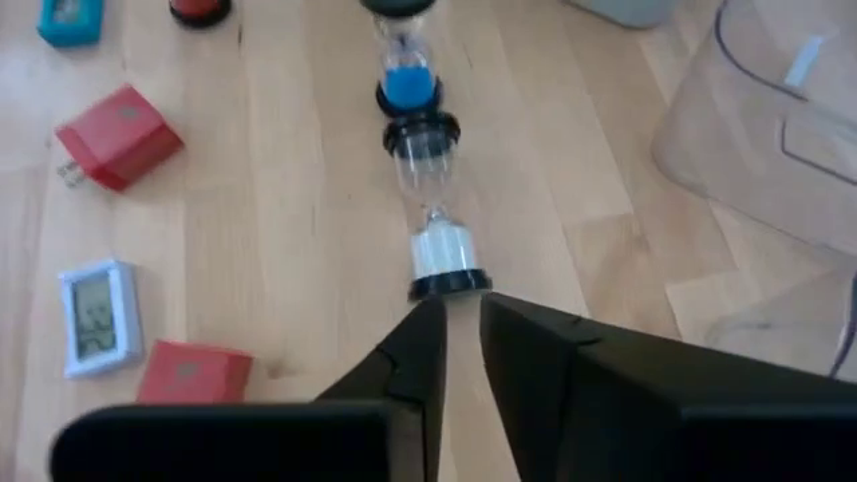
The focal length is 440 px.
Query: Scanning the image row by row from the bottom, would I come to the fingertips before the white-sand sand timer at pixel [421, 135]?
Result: Yes.
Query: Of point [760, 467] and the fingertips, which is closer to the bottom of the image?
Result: Point [760, 467].
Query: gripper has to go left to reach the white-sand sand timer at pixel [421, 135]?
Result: Yes.
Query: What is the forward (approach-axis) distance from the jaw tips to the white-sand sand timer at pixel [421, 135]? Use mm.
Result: Roughly 172 millimeters.
